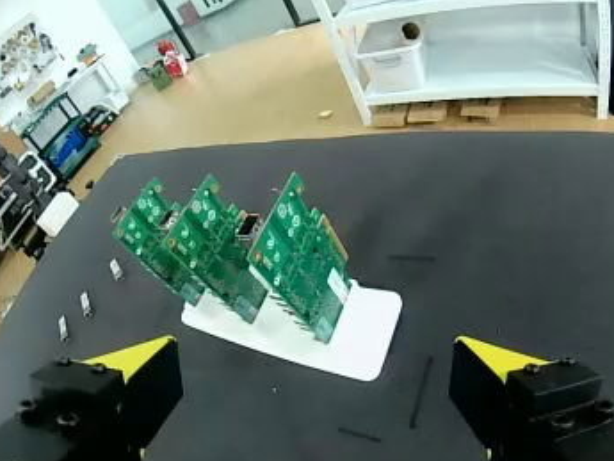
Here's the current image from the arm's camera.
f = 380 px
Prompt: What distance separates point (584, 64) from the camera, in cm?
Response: 118.5cm.

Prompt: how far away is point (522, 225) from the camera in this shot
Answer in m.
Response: 0.295m.

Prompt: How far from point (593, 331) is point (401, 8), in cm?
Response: 136.5cm.

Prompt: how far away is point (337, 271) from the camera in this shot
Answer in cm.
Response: 27.9cm.

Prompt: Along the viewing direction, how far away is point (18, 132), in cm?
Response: 292.4cm.

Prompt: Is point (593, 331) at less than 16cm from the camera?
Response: No.

